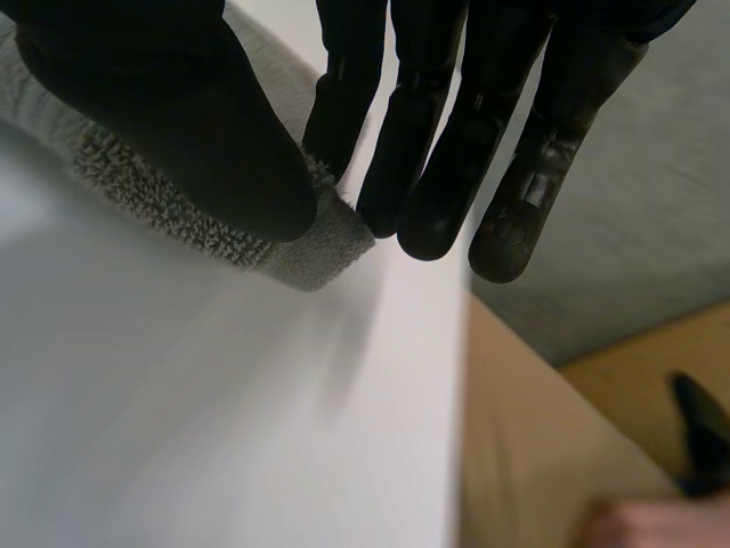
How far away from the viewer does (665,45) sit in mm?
556

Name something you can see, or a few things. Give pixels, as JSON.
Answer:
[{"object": "brown floor", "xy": [536, 434]}, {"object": "towel", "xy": [321, 244]}]
